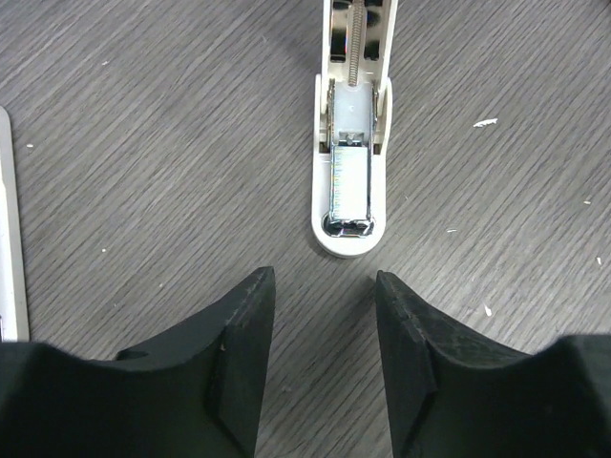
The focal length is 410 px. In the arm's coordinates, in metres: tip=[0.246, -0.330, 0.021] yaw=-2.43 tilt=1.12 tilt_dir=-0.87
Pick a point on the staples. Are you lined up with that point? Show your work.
Staples: at (349, 180)
Spot straight below the gripper: (322, 282)
Error right in the image ~ 0.009 m
Error up in the image ~ 0.035 m
Image right, in the arm's axes = (cos(yaw), sin(yaw)) = (cos(-2.43), sin(-2.43)) = (-0.757, -0.653)
Image up, in the arm's axes = (-sin(yaw), cos(yaw)) = (0.653, -0.757)
Move = error right * image right + error up * image up = 0.009 * (-0.757, -0.653) + 0.035 * (0.653, -0.757) = (0.016, -0.032) m
Goal = tip + move = (0.246, -0.330) + (0.016, -0.032) = (0.262, -0.362) m
Length of the move = sqrt(0.016**2 + (-0.032)**2) = 0.036 m
Lined up (within 0.02 m)? 0.036 >= 0.02, so no
